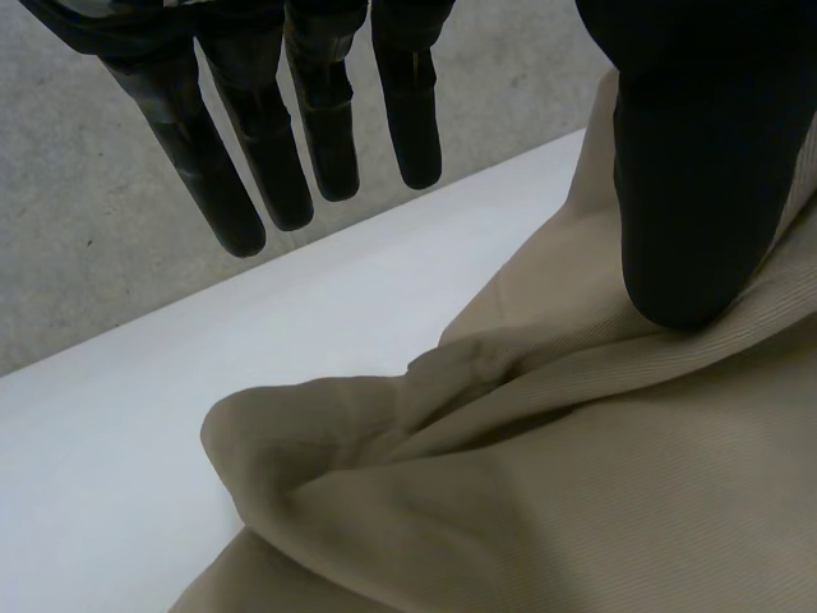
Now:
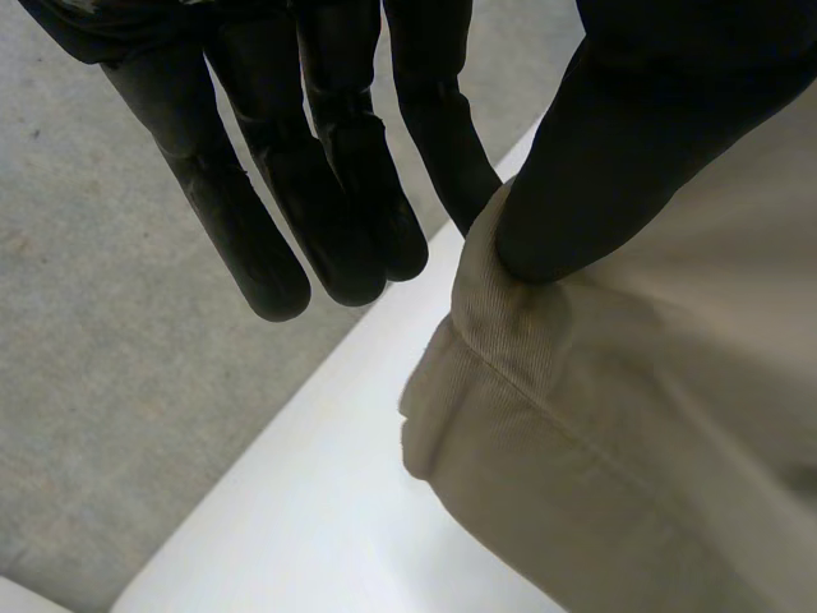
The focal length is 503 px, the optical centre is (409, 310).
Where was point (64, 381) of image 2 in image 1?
out of view
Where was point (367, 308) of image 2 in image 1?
[303, 242]
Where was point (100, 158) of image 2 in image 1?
out of view
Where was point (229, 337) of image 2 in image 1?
[111, 197]
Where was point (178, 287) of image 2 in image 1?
[66, 102]
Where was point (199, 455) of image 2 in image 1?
[7, 326]
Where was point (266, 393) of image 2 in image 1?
[132, 287]
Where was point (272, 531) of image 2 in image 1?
[12, 461]
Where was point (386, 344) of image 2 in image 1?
[299, 285]
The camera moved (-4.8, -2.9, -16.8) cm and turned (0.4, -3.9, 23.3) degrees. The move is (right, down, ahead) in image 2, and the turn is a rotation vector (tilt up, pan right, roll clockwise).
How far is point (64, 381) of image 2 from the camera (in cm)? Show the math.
Match in image 1: out of view, so can't triangulate
Estimated depth ≈ 65.2 cm
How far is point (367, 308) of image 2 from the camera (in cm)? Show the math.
Match in image 1: (303, 242)
Lens distortion: small
Corrected for the turn = (303, 242) rotated by (-0.4, 3.9, -23.3) degrees = (320, 286)
Disparity in x = 320 - 367 = -47 px
Pixels from centre = 320 - 409 = -89 px
Depth = (focal length × move right - pixels from centre × move ahead) / disparity = (503 × (-4.8) - (-89) × (-16.8)) / (-47) = (-2414.4 - 1495.2) / (-47) = -3909.6 / (-47) = 83.2 cm
